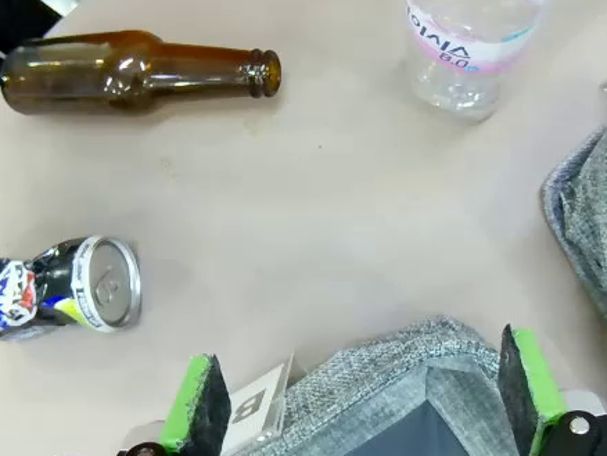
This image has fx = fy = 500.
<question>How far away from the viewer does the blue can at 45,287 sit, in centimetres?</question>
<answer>around 25 centimetres</answer>
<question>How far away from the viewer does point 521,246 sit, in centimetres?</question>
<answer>around 24 centimetres</answer>
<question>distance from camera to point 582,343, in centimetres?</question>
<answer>around 23 centimetres</answer>
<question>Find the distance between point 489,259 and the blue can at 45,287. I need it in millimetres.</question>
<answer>around 239 millimetres</answer>
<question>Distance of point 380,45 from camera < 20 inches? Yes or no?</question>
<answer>yes</answer>
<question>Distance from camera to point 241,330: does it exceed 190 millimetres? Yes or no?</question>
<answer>yes</answer>
